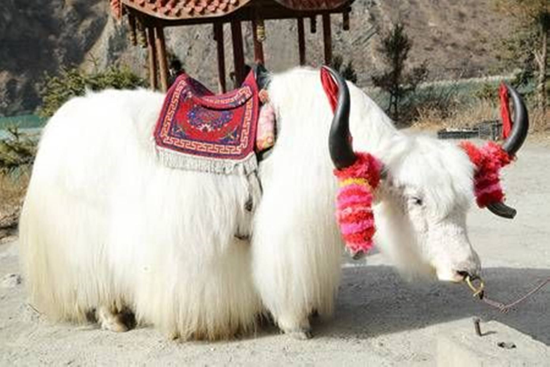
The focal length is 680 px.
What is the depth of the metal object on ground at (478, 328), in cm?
269.9
